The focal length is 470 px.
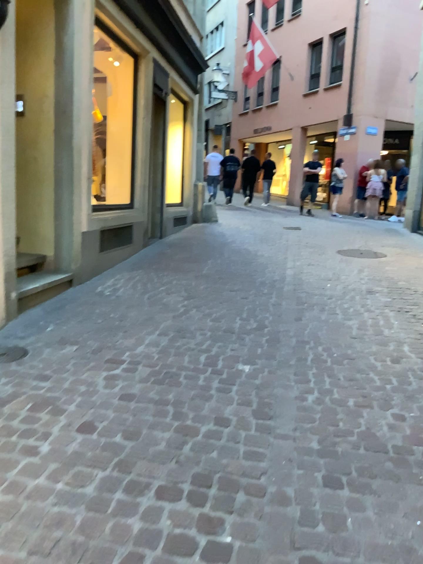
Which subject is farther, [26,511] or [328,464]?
[328,464]

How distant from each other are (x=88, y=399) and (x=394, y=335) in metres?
2.36

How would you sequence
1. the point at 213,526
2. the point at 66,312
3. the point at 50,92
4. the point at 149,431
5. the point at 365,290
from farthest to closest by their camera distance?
the point at 365,290
the point at 50,92
the point at 66,312
the point at 149,431
the point at 213,526

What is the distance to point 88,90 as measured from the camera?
438 cm

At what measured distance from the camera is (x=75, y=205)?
4438 mm

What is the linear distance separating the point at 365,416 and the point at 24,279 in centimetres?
293

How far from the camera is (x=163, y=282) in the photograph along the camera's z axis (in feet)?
15.9

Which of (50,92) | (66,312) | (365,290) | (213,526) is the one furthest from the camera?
(365,290)

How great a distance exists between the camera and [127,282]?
475cm

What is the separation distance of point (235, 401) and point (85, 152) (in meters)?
3.01

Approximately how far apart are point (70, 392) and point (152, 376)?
1.55ft

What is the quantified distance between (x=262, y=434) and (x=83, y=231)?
3.07m

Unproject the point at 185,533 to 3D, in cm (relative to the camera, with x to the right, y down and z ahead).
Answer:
(-9, 88, 160)

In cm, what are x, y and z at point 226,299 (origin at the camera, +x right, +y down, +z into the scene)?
(15, 22, 438)

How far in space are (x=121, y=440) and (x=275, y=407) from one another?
2.71 ft

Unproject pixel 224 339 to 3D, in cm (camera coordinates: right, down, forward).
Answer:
(10, 46, 341)

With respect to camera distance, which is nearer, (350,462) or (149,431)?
(350,462)

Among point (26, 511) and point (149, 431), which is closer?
point (26, 511)

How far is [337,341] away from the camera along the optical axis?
344 centimetres

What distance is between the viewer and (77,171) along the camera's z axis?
14.5 ft

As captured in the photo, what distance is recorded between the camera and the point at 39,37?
421 centimetres

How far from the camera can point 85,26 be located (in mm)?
4207

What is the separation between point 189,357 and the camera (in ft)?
10.1
